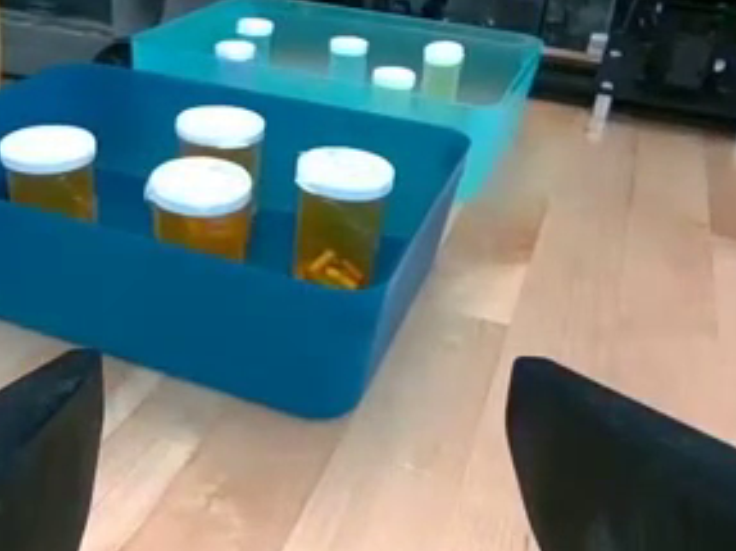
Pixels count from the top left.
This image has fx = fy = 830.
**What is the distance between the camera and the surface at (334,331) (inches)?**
12.1

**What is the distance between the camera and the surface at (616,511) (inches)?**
3.3

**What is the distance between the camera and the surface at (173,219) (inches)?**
13.8

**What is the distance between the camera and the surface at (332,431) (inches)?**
13.2

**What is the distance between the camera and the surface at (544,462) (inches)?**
3.9

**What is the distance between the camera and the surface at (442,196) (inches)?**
15.2

